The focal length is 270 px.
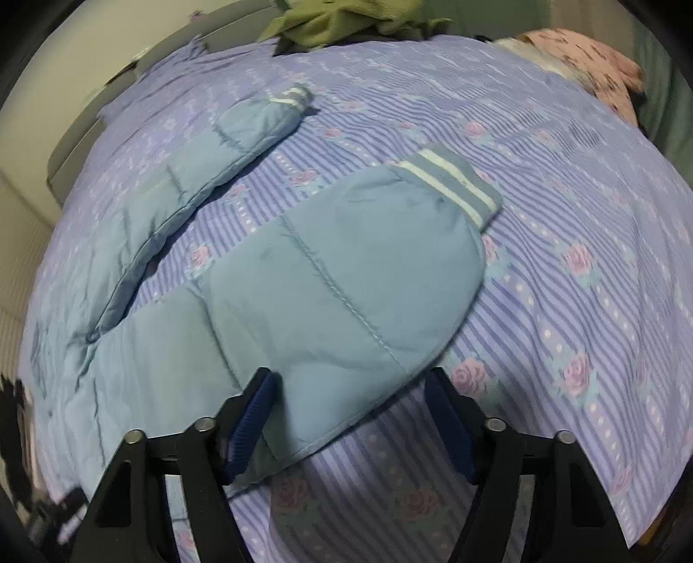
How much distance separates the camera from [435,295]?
0.386 ft

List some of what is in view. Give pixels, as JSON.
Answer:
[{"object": "pink patterned cloth", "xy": [594, 65]}]

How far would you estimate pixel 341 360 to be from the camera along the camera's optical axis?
4.53 inches

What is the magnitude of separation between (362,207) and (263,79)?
1.511ft

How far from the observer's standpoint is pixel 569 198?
13.4cm

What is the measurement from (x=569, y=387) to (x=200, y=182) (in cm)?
30.8

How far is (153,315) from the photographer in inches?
6.02

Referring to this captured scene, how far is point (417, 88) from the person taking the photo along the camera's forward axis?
226mm

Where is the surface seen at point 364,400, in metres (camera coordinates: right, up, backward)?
(0.006, -0.044, -0.108)

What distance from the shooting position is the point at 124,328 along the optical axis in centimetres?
15.7

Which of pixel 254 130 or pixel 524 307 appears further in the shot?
pixel 254 130

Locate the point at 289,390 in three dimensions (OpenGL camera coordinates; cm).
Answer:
(-2.8, -4.2, -11.4)

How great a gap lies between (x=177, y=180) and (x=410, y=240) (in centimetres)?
23.1

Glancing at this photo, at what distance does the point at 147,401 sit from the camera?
123 millimetres

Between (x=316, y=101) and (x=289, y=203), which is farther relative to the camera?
(x=316, y=101)

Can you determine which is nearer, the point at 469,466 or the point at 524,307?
the point at 469,466

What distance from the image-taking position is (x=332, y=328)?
121 millimetres

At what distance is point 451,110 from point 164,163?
324 millimetres
